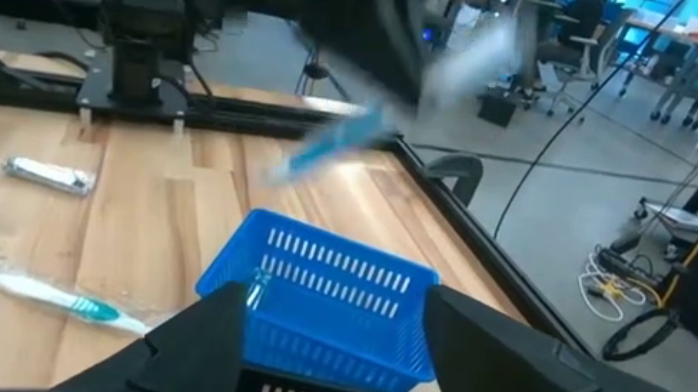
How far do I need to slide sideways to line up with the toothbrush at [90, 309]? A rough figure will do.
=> 15 cm to the left
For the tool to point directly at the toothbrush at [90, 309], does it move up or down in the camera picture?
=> down
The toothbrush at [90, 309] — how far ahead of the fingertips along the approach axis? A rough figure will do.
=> 18 cm
